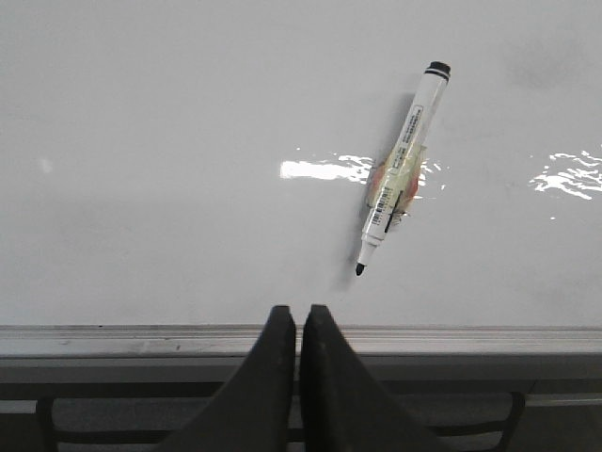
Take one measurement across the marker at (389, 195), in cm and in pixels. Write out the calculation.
Actual span ≈ 13.5 cm
Opposite edges: (361, 274), (438, 62)
Apparent span = √((438 − 361)² + (274 − 62)²) = 226 px
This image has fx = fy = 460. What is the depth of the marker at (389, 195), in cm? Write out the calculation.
Distance from the camera = focal length × actual span ÷ apparent span = 460 × 13.5 ÷ 226 = 27.5 cm
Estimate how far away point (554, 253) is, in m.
0.318
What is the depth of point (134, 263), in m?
0.289
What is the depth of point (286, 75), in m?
0.296
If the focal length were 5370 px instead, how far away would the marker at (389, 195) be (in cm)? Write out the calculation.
Distance from the camera = focal length × actual span ÷ apparent span = 5370 × 13.5 ÷ 226 = 320.8 cm
